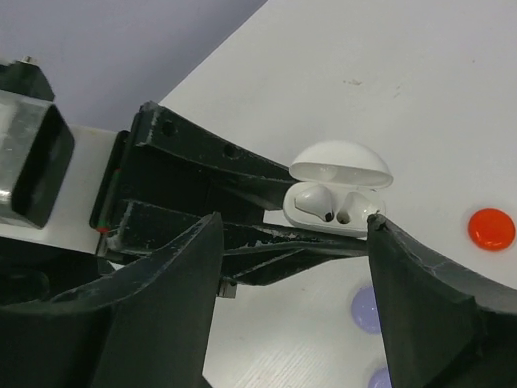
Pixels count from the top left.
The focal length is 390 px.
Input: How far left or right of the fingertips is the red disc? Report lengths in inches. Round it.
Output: right: 9
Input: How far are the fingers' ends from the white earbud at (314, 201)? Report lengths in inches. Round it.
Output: 1
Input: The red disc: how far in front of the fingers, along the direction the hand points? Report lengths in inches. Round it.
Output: 6
